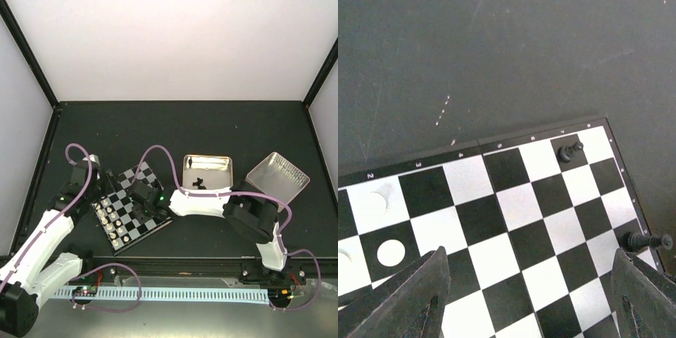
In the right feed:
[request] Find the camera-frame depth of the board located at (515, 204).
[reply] About 220 millimetres from the camera.
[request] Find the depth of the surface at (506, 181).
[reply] About 223 millimetres from the camera.
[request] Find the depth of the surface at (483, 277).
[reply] About 199 millimetres from the camera.
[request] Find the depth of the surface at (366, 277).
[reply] About 178 millimetres from the camera.
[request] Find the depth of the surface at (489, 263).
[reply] About 203 millimetres from the camera.
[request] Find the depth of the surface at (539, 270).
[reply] About 213 millimetres from the camera.
